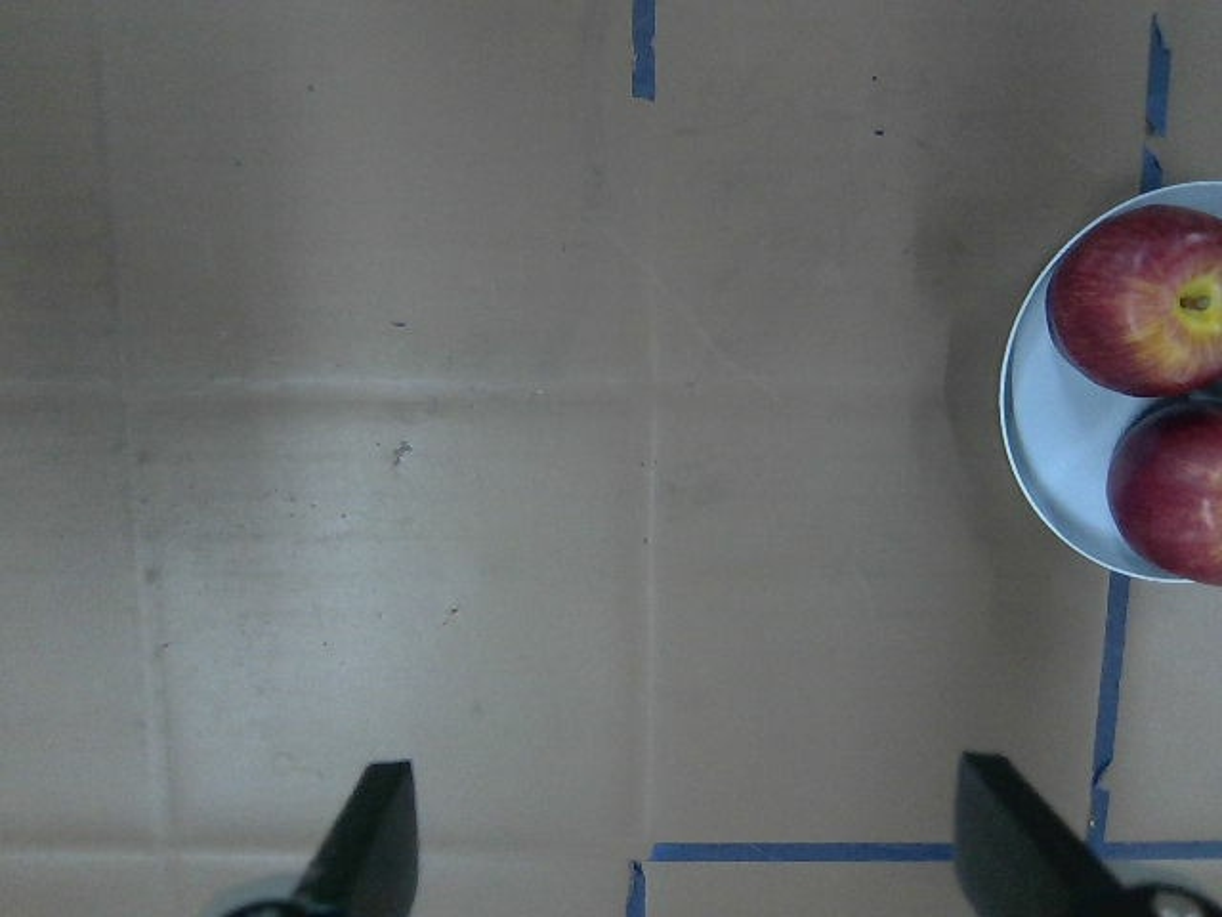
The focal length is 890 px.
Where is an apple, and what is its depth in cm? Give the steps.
Pixel: (1135, 291)
Endpoints: (1134, 209), (1134, 394)
Apparent size = 394 - 209 = 185 px
True size: about 7.5 cm
Depth = focal length * true size / apparent size = 890 * 7.5 / 185 = 36.1 cm
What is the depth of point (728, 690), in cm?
44.5
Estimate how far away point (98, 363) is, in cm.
42.1
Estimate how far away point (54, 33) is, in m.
0.399
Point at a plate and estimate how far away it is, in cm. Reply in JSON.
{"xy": [1062, 421], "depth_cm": 41.4}
